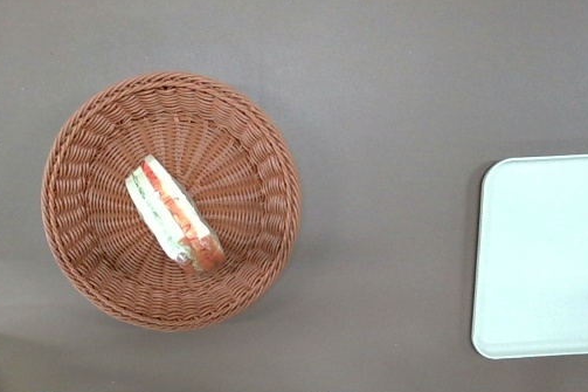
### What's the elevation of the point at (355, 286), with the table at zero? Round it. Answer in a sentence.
Its height is 0 inches.

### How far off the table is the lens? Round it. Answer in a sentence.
The camera is at 23 inches.

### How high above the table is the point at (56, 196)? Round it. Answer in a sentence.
It's 2 inches up.

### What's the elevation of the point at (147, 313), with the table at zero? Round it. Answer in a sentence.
Its height is 2 inches.

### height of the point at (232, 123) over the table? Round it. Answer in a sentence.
Its height is 1 inch.

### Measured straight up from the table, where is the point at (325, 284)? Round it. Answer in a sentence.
Its height is 0 inches.

